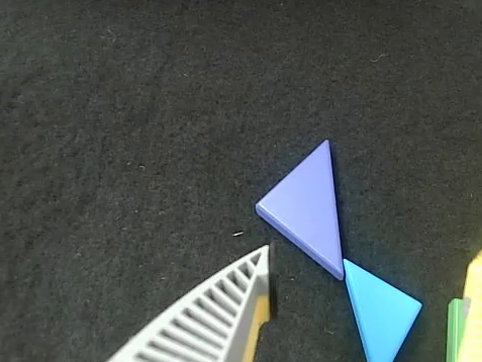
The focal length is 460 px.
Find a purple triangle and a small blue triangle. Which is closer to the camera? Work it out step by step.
Purple triangle: at (307, 208), depth ≈ 19.5 cm
Small blue triangle: at (380, 318), depth ≈ 17.2 cm
Depths: 17.2 < 19.5
Answer: small blue triangle
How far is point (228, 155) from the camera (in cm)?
21.7
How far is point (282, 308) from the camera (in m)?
0.181
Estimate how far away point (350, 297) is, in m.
0.181
